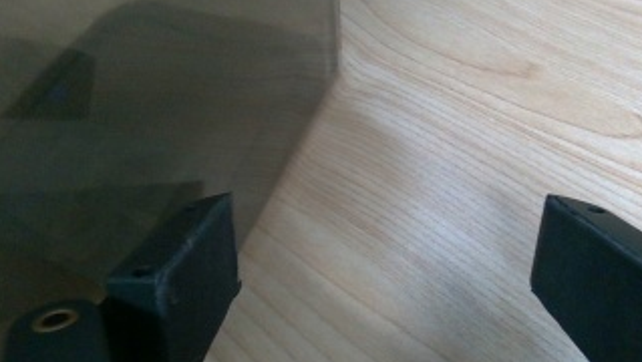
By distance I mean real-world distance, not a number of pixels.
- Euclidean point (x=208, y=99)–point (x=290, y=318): 93 millimeters
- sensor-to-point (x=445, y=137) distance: 148 millimeters
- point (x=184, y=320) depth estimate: 74 millimeters
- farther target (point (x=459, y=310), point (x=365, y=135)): Point (x=365, y=135)
